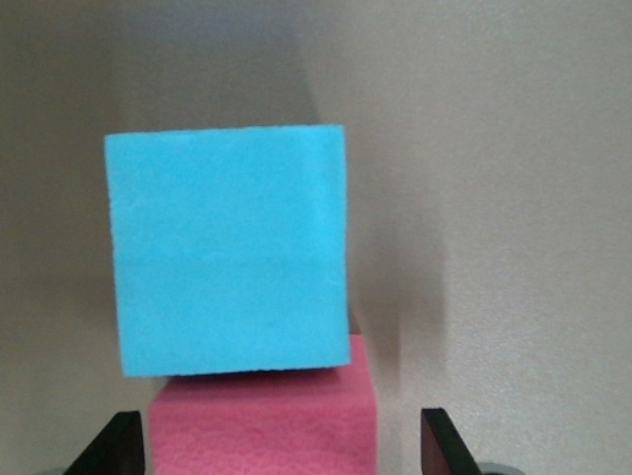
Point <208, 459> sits 11.8 cm from the camera.
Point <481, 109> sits 16.9 cm from the camera.
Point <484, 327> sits 17.4 cm from the camera.
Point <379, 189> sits 17.3 cm from the camera.
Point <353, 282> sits 17.6 cm from the camera.
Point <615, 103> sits 16.6 cm from the camera.
